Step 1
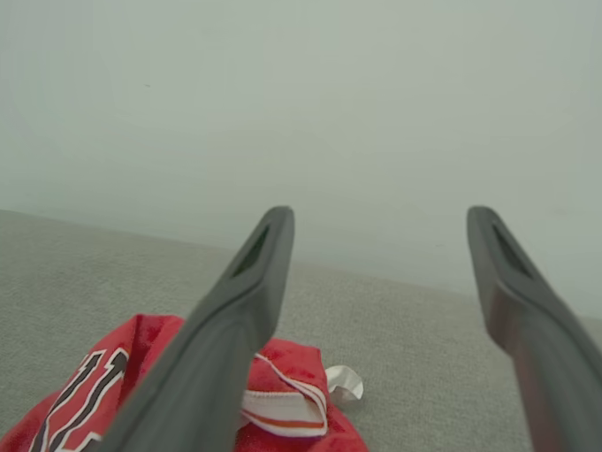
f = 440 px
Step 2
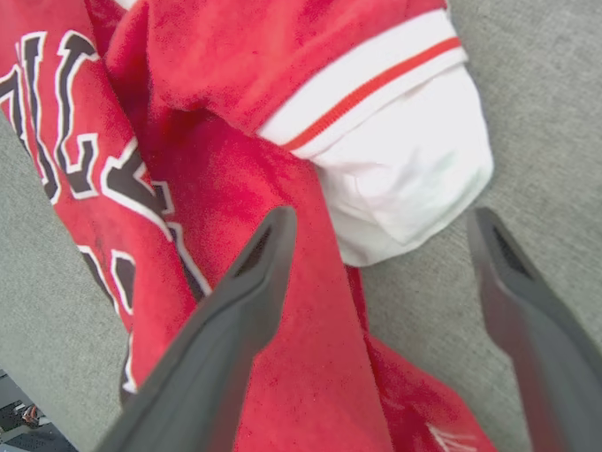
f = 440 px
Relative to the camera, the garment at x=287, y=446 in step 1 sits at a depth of 25.0 cm.
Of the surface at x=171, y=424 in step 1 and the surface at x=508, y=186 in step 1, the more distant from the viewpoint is the surface at x=508, y=186 in step 1.
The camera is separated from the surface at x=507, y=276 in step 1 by 7.7 cm.
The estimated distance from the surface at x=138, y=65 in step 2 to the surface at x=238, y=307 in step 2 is 11.7 cm.
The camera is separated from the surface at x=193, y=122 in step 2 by 16.3 cm.
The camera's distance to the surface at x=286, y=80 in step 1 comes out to 63.1 cm.
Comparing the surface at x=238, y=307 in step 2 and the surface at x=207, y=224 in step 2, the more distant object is the surface at x=207, y=224 in step 2.
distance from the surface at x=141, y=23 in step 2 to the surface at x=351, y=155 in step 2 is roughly 8.6 cm
